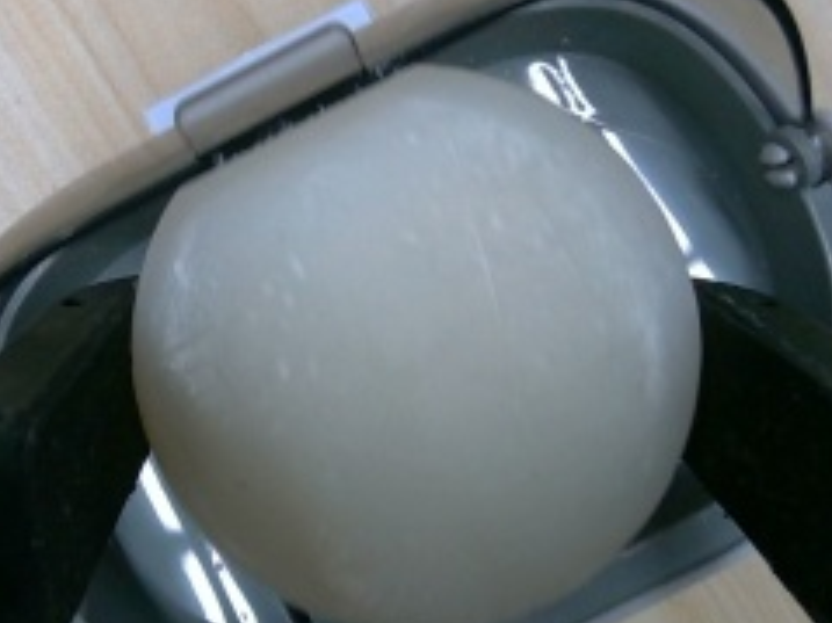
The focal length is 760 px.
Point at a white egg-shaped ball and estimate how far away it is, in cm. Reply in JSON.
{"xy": [416, 346], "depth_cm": 7.3}
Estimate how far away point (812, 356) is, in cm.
7.5
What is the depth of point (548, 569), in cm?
7.7
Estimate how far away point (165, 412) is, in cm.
7.8
